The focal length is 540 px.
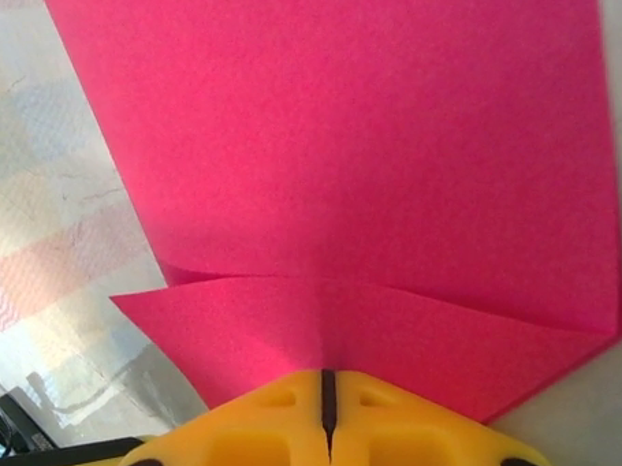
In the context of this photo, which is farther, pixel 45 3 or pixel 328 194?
pixel 45 3

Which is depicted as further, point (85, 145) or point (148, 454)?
point (85, 145)

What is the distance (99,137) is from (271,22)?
6.6 centimetres

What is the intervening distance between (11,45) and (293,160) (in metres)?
0.094

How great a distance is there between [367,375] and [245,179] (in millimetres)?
37

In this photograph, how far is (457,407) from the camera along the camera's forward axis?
0.076m

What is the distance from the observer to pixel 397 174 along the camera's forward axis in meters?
0.064

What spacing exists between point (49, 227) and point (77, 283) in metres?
0.021

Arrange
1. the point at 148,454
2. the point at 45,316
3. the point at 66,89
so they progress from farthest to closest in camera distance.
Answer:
the point at 45,316
the point at 66,89
the point at 148,454

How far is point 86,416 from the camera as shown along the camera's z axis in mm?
269

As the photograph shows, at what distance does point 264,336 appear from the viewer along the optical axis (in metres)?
0.101

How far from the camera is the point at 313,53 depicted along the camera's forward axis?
0.208ft

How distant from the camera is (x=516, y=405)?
69 mm

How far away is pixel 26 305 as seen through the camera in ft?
0.815

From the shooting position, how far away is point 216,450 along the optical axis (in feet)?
0.234

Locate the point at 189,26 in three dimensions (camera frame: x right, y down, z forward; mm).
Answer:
(-17, -30, 76)

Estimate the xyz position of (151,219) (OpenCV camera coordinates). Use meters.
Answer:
(-0.033, -0.003, 0.112)

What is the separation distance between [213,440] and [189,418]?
0.100m

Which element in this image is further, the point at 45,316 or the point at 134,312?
the point at 45,316

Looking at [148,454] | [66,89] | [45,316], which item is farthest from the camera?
[45,316]

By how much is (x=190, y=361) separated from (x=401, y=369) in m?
0.058

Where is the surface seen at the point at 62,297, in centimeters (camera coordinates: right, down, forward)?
(-9.1, 2.3, 19.9)

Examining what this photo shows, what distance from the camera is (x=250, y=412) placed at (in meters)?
0.077
